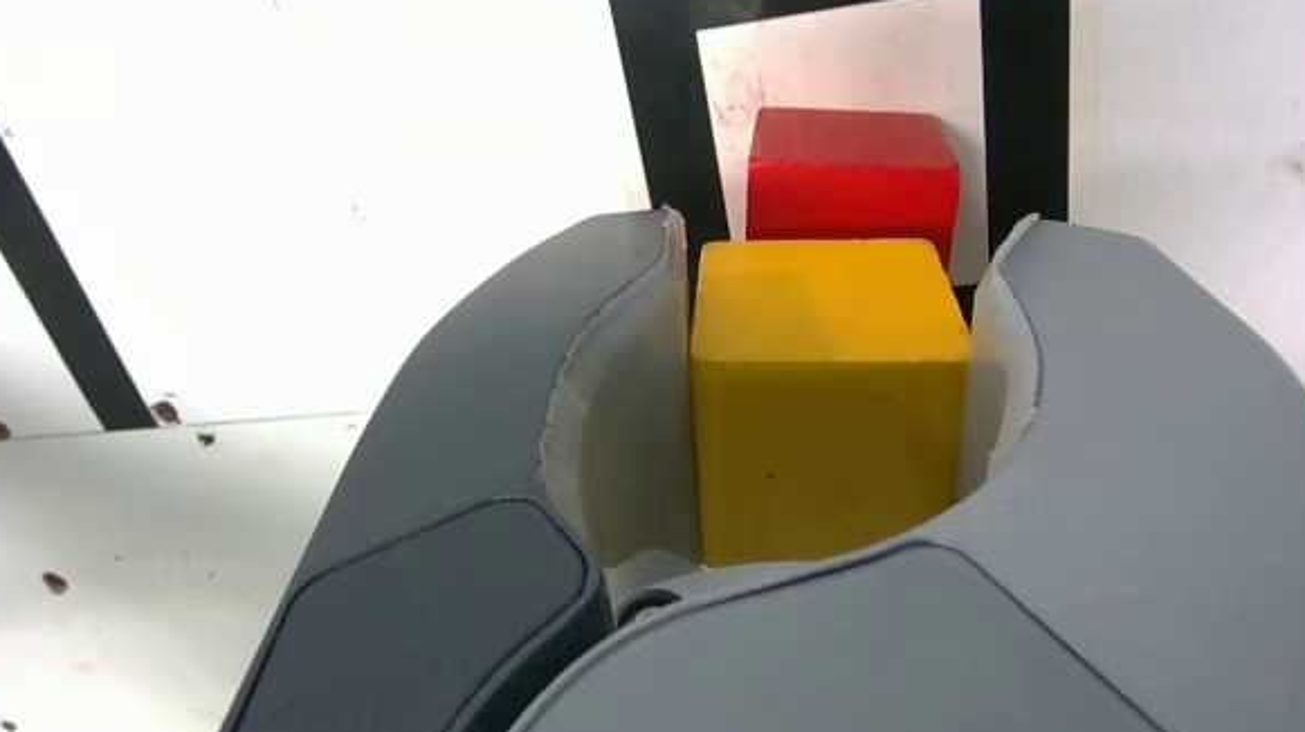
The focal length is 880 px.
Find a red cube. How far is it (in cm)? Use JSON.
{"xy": [832, 174], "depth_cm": 16.5}
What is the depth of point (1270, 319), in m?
0.210
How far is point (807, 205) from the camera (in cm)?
16.8
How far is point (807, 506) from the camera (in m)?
0.125
